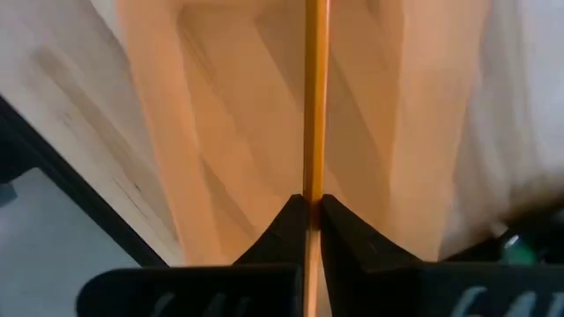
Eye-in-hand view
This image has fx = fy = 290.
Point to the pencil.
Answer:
(316,106)
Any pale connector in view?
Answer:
no
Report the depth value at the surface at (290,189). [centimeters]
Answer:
about 25.9 centimetres
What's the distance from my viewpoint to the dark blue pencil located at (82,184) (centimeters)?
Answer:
dark blue pencil not visible
